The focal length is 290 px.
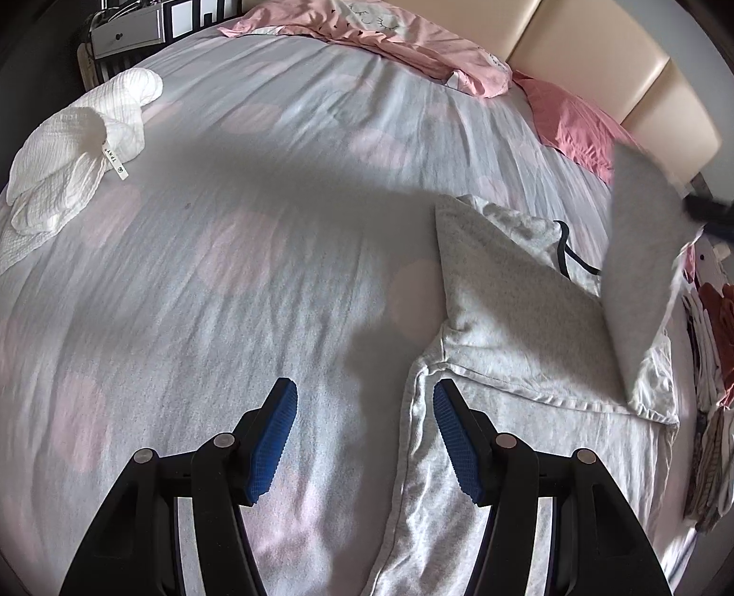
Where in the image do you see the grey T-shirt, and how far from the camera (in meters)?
[515,318], 0.219 meters

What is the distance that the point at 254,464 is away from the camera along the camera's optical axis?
0.07m

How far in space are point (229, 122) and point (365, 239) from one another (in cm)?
21.8

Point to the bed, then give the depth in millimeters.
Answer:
[269,270], 197 millimeters

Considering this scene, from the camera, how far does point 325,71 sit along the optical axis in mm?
356

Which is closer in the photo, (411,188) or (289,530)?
(289,530)

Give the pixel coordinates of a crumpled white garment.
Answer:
(75, 152)

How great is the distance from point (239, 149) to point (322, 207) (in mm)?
116

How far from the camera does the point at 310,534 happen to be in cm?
12.9

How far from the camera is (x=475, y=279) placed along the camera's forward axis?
21.7 cm

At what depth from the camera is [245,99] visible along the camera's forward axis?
283 millimetres

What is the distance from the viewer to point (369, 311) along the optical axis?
0.20 metres

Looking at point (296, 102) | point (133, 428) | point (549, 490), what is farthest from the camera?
point (296, 102)

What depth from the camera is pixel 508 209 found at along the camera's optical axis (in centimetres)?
25.9

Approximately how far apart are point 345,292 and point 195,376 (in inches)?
4.56

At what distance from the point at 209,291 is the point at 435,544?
23.0 centimetres

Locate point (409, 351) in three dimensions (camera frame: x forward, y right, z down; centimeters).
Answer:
(19.4, 2.9, 3.6)

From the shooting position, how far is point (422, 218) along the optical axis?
0.25 meters

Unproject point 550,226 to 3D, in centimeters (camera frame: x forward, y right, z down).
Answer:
(25.7, 19.3, -7.6)

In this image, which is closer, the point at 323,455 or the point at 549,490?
the point at 549,490
